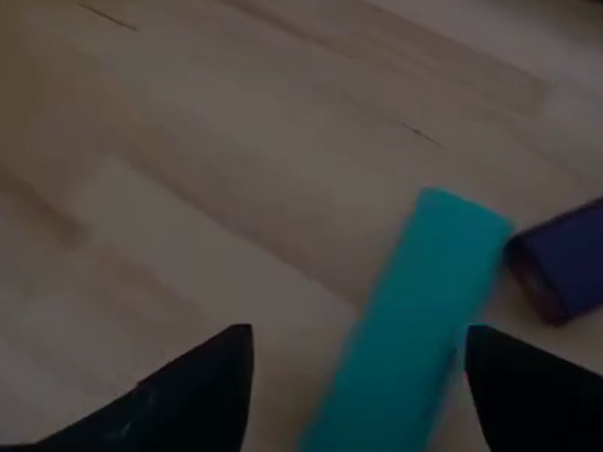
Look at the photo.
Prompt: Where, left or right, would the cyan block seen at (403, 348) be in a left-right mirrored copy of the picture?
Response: left

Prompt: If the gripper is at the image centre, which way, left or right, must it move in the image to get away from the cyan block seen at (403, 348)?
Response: left

